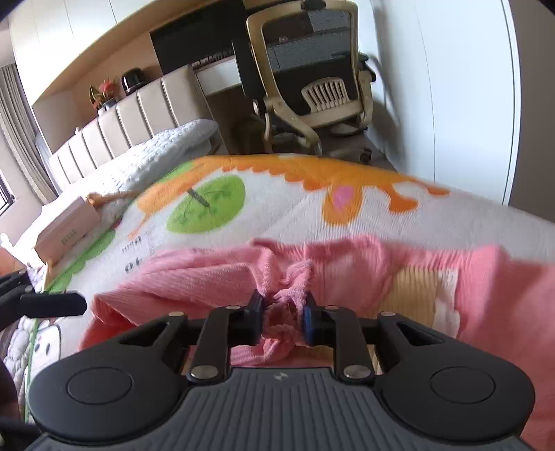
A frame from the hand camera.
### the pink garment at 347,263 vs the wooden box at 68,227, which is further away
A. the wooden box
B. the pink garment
A. the wooden box

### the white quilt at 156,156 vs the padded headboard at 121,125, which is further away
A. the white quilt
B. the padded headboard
B. the padded headboard

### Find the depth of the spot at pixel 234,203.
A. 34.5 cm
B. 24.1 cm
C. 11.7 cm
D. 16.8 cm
A. 34.5 cm

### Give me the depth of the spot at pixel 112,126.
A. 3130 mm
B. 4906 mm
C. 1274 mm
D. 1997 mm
C. 1274 mm

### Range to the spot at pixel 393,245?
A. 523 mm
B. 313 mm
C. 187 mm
C. 187 mm

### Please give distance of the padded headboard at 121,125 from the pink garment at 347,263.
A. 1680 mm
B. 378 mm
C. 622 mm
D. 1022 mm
A. 1680 mm

